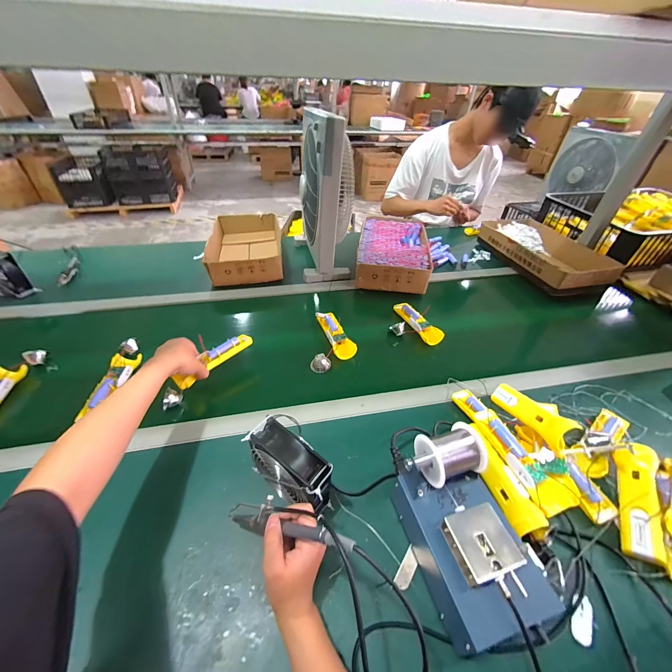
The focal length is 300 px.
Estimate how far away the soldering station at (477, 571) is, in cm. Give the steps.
Edges: (412, 466), (505, 641)
Real size ≈ 25.1 cm
Apparent size = √((505 − 412)² + (641 − 466)²) = 198 px
Distance = focal length × real size / apparent size = 300 × 25.1 / 198 = 38.0 cm
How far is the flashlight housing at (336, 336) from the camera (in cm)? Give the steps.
Edges: (317, 312), (351, 358)
Real size ≈ 14.3 cm
Apparent size = √((351 − 317)² + (358 − 312)²) = 57 px
Distance = focal length × real size / apparent size = 300 × 14.3 / 57 = 75.3 cm
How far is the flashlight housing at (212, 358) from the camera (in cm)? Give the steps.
Edges: (176, 385), (248, 335)
Real size ≈ 17.8 cm
Apparent size = √((248 − 176)² + (385 − 335)²) = 88 px
Distance = focal length × real size / apparent size = 300 × 17.8 / 88 = 60.7 cm
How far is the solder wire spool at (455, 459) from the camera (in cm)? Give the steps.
Edges: (414, 465), (482, 439)
Real size ≈ 9.8 cm
Apparent size = √((482 − 414)² + (465 − 439)²) = 73 px
Distance = focal length × real size / apparent size = 300 × 9.8 / 73 = 40.3 cm
